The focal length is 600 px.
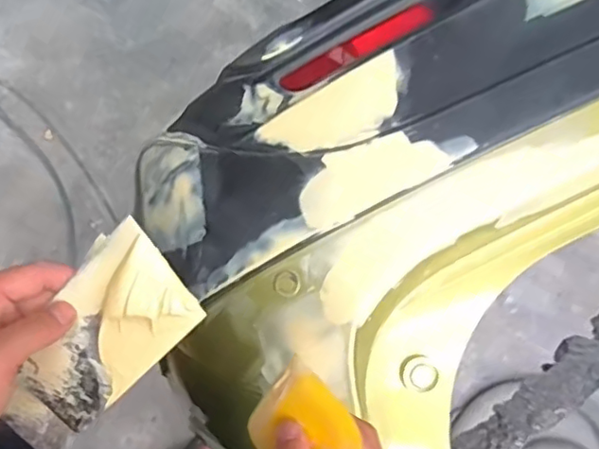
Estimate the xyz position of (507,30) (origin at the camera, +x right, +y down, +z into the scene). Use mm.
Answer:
(189, -178, 599)

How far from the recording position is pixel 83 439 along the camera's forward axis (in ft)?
4.499

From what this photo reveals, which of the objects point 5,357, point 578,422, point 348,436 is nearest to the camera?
point 5,357

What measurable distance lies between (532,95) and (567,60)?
46 millimetres

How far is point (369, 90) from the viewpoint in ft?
1.996

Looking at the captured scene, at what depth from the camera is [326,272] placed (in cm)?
57.5

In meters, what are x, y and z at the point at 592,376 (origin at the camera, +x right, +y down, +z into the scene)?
(0.303, 0.161, 0.667)

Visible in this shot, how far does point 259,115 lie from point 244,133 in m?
0.026

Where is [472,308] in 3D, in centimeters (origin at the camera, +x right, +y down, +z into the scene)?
(17.1, 8.6, 62.9)

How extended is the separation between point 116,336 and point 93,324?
0.059ft

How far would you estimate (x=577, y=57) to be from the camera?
0.586 m

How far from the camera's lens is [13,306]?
0.341 meters

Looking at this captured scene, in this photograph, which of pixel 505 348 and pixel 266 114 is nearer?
pixel 266 114

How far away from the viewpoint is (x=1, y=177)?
5.040ft

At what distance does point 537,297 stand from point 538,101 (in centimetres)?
118.1

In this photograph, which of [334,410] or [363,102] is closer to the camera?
[334,410]

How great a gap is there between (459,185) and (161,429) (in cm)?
109.8

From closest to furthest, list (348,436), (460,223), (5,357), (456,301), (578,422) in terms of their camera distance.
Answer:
(5,357) → (348,436) → (460,223) → (456,301) → (578,422)

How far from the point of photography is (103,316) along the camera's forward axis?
1.164 feet

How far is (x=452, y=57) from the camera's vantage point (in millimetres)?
598

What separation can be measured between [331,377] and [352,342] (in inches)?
1.51

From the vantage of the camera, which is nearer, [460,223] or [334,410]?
[334,410]

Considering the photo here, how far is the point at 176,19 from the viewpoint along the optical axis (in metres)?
1.691
